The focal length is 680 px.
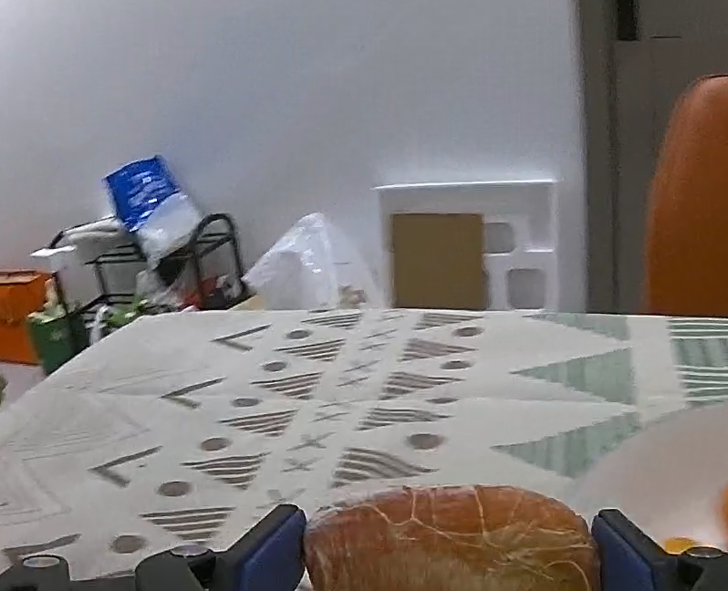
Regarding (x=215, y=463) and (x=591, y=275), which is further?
(x=591, y=275)

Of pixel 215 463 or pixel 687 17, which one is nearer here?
pixel 215 463

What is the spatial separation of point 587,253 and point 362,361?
1307 mm

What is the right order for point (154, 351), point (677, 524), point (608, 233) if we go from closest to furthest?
point (677, 524) → point (154, 351) → point (608, 233)

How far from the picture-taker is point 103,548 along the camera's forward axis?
296 millimetres

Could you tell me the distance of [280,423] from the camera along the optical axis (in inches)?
15.29

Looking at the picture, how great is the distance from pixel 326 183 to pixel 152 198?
1.691 ft

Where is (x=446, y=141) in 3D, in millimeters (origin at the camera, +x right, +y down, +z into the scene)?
(199, -385, 1664)

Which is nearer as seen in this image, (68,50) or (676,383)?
(676,383)

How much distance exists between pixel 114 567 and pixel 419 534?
22.5 centimetres

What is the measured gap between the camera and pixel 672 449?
0.26 metres

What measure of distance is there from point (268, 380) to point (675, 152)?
0.43 meters

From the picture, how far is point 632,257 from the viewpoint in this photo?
1581 millimetres

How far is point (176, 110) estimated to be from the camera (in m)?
1.91

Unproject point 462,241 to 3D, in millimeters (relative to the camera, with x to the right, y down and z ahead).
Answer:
(243, -137, 1691)

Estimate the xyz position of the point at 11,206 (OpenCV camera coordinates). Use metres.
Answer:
(-1.323, -0.351, 2.293)

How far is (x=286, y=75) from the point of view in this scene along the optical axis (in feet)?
5.75

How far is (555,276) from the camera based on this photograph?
1.65 m

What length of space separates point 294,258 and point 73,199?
99.1cm

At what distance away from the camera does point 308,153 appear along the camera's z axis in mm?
1811

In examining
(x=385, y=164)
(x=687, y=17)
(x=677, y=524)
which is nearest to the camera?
(x=677, y=524)

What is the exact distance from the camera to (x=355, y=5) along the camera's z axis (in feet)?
5.30

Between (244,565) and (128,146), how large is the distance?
211.1 cm
